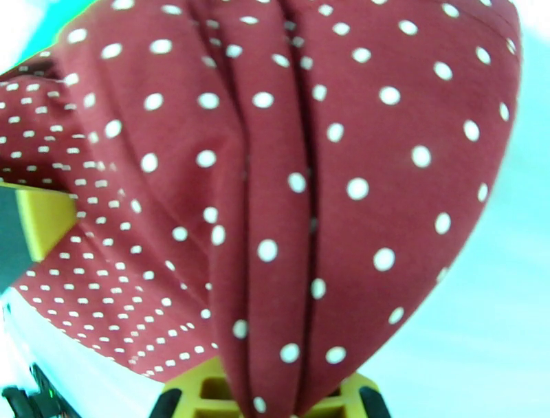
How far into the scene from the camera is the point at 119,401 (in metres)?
0.278

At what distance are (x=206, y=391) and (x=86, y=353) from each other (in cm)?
37.0

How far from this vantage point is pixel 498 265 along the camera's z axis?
0.565 ft

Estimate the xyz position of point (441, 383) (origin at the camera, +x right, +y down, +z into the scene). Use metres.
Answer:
(0.141, 0.144, 0.176)

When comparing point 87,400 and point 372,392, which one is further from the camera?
point 87,400

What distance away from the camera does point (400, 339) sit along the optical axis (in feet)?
0.634

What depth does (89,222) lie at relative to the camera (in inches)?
5.41

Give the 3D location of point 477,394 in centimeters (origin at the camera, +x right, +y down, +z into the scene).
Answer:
(18.3, 16.3, 16.1)

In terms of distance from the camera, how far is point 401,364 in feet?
0.623

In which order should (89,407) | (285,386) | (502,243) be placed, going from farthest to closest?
(89,407)
(502,243)
(285,386)

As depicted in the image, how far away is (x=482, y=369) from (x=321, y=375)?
0.220m

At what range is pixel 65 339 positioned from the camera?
1.046 feet

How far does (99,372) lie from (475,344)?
0.438m

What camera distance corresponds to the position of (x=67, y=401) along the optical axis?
326 mm

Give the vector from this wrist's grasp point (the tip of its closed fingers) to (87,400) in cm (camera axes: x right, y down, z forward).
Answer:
(-29.9, 25.1, 21.3)

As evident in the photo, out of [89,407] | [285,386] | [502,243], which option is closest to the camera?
[285,386]

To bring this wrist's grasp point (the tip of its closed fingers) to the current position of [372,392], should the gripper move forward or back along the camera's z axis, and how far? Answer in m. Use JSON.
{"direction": "back", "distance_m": 0.032}

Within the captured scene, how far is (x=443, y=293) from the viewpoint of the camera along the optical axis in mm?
186

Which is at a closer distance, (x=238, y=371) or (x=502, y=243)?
(x=238, y=371)

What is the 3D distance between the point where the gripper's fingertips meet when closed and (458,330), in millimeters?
176

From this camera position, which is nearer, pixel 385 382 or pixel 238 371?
pixel 238 371

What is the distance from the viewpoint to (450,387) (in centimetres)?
17.2

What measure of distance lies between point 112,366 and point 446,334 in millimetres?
370

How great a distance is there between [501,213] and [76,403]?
0.642m

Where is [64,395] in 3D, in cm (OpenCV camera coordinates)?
(-39.1, 34.2, 32.9)

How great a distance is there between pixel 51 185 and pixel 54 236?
1.40 inches

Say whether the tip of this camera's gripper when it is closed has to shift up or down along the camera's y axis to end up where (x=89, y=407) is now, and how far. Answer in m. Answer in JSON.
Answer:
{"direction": "down", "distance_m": 0.267}
